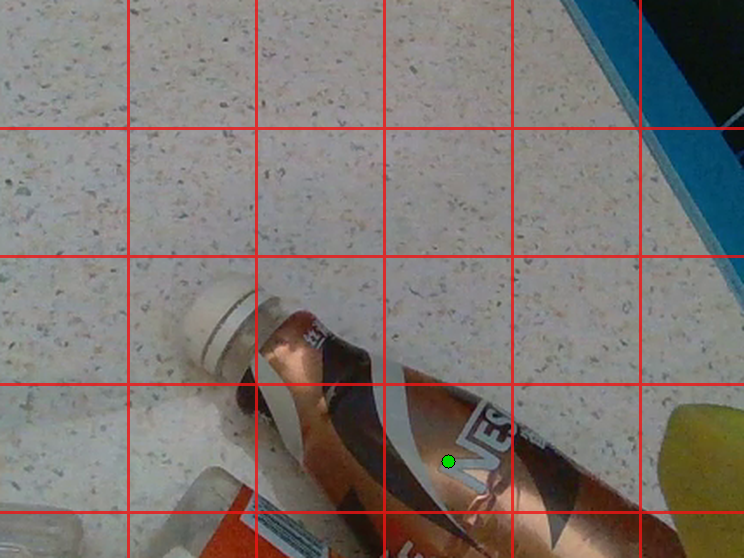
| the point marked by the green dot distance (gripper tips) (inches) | 3.9 |
